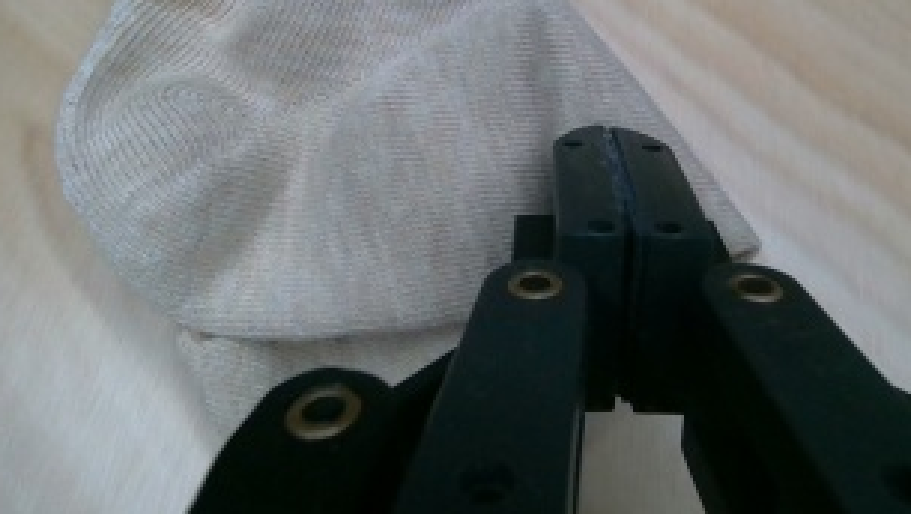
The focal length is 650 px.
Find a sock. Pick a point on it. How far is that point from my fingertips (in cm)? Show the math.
Where the fingertips would meet: at (602, 211), depth ≈ 11.2 cm
Sock: at (344, 67), depth ≈ 11.0 cm
Ahead = object depth - fingertip depth = 11.0 - 11.2 = -0.2 cm
Right of the fingertips ≈ -4.4 cm
Down from the fingertips ≈ -2.5 cm
Straight-line distance = √(ahead² + right² + down²) = √((-0.2)² + (-4.4)² + (-2.5)²) = 5.1 cm
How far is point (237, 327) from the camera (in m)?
0.086
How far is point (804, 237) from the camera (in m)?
0.117
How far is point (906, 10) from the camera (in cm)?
14.2
